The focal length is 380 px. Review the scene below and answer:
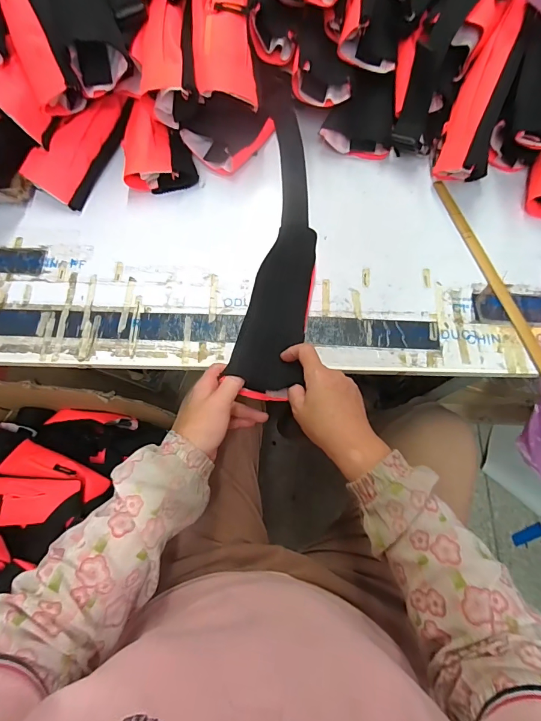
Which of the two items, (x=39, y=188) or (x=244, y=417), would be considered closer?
(x=244, y=417)

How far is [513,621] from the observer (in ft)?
0.958

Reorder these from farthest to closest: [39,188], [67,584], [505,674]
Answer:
[39,188], [67,584], [505,674]

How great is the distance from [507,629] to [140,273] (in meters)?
0.535

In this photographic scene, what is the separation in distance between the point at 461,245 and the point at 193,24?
18.02 inches

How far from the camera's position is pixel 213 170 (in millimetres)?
569

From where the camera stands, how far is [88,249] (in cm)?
53.4

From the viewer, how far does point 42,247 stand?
1.747 feet

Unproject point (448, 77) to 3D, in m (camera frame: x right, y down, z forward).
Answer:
(0.235, -0.376, 0.497)

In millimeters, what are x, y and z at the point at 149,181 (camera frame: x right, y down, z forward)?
(-178, -265, 545)

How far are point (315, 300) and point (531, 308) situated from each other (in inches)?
10.98

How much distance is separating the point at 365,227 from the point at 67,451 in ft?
2.652

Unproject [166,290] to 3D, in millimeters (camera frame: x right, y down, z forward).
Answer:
(-145, -98, 514)

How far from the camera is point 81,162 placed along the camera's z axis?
1.767 feet

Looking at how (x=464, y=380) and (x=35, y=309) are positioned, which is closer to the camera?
(x=35, y=309)

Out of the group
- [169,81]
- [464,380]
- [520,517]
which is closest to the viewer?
[169,81]

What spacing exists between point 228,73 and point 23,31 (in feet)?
0.837

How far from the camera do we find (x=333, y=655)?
0.274m

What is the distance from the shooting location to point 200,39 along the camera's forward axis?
471 mm

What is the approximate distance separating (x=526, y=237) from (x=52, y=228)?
2.234 feet

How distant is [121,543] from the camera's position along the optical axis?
0.340 metres

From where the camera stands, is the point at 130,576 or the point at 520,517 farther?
the point at 520,517

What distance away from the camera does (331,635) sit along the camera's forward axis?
0.979 feet
